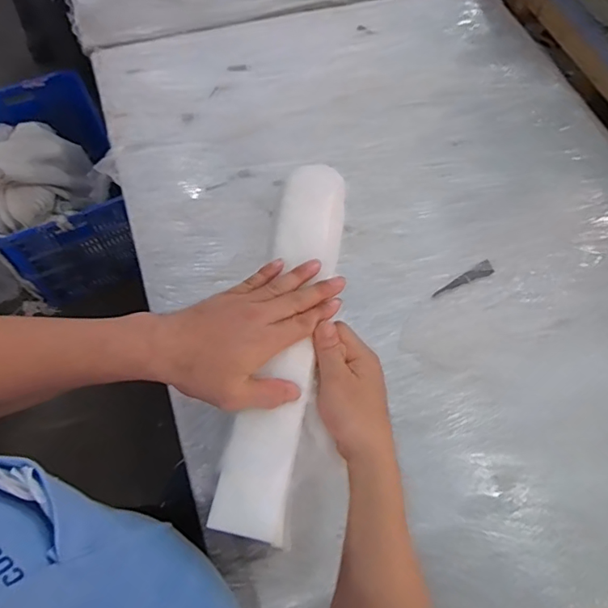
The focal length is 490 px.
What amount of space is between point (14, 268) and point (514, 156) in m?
1.407

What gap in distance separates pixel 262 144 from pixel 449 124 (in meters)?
0.473

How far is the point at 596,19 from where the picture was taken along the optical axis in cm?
123.2

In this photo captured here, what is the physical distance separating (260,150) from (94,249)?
686 millimetres

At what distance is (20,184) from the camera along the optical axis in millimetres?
1402

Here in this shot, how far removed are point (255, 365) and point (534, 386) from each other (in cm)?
69.0

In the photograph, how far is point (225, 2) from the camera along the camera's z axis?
1.429 metres

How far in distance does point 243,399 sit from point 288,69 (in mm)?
1123

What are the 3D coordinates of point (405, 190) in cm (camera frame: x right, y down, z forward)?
(23.9, -26.7, 115.5)

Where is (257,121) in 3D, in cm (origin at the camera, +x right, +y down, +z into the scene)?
(-11.5, -45.1, 121.4)

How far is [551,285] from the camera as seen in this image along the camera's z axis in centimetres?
102.5

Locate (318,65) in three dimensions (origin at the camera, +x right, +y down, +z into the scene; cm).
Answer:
(3.8, -63.5, 130.9)

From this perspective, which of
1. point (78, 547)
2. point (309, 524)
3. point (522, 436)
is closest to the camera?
point (78, 547)

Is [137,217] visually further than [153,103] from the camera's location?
No

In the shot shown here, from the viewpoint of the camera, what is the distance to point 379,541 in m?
0.407

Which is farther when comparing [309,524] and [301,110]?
[301,110]

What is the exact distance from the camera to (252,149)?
1175 millimetres

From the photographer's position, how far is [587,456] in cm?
87.7

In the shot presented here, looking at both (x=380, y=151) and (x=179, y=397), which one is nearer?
(x=179, y=397)

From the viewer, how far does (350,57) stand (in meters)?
1.331

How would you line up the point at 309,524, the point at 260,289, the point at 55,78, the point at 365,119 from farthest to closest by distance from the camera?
the point at 55,78 → the point at 365,119 → the point at 309,524 → the point at 260,289

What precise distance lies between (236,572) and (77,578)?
585 millimetres

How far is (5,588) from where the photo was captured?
8.87 inches
